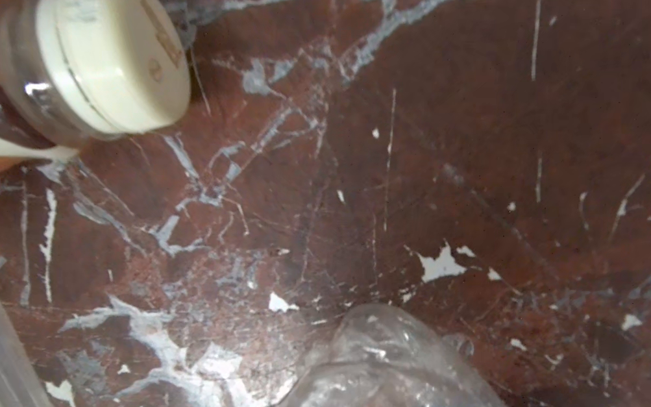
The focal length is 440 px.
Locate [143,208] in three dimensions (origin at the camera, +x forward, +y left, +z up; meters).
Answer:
(0.145, 0.054, -0.002)

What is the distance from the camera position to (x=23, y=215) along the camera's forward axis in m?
0.16

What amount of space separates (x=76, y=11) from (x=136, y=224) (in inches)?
2.32

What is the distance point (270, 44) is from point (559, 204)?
0.09m

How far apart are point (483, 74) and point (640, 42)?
3.7 cm

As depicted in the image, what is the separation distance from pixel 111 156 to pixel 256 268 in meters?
0.05

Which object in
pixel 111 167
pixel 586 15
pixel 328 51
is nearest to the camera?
pixel 586 15

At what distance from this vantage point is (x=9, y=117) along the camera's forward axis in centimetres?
11.4

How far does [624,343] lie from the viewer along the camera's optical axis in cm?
10.2

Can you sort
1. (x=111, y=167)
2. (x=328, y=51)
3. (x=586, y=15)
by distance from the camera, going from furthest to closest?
(x=111, y=167) → (x=328, y=51) → (x=586, y=15)

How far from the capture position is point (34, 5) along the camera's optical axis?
110 mm

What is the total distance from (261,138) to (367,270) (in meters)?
0.04

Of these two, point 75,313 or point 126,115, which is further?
point 75,313

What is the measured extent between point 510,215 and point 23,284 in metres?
0.16

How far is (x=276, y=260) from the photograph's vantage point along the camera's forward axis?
0.13 meters

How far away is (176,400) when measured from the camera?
14.8 centimetres

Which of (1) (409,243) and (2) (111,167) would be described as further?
(2) (111,167)

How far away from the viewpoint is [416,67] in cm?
11.5

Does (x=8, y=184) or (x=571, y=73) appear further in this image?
(x=8, y=184)

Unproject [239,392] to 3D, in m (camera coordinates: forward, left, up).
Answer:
(0.140, 0.027, -0.057)

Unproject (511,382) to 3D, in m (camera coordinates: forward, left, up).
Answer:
(0.112, -0.052, -0.047)

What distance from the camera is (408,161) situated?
11.7cm

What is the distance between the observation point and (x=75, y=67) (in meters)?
0.11
